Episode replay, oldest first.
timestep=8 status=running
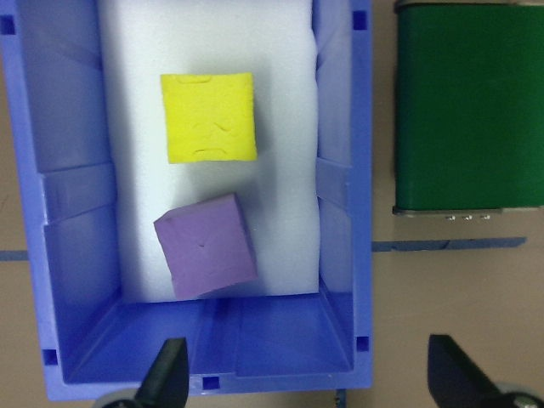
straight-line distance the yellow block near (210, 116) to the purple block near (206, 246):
9 cm
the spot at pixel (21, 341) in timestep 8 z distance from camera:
37 cm
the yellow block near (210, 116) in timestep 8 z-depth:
26 cm
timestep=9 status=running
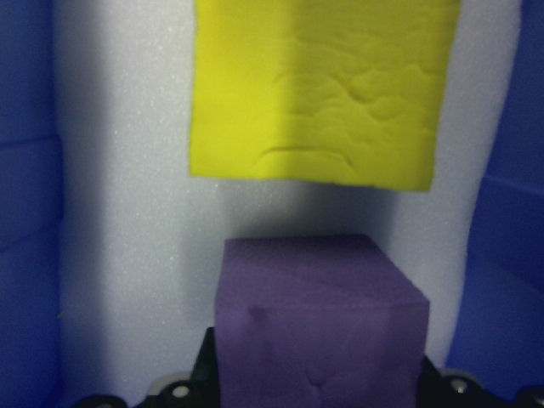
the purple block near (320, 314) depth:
11 cm
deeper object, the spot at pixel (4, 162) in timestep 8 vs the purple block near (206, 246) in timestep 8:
The spot at pixel (4, 162) in timestep 8
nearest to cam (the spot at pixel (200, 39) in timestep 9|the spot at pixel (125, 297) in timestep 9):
The spot at pixel (200, 39) in timestep 9
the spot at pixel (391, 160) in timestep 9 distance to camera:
9 cm
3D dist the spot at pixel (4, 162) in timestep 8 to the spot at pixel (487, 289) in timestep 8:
47 cm
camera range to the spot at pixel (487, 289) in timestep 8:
38 cm
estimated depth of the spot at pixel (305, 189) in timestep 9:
16 cm
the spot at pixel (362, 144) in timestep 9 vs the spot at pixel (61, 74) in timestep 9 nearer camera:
The spot at pixel (362, 144) in timestep 9
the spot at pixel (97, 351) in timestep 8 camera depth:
27 cm
